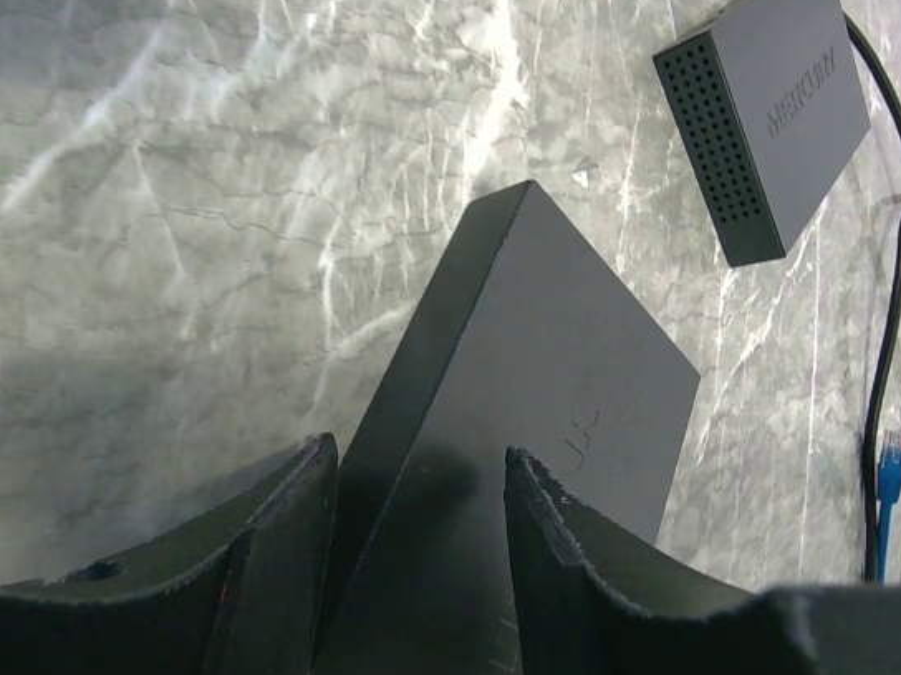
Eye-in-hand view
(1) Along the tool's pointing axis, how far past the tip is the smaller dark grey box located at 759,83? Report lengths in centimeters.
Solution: 18.9 cm.
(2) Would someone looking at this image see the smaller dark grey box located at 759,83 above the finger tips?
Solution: Yes.
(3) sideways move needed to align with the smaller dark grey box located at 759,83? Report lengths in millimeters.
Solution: Right by 135 mm.
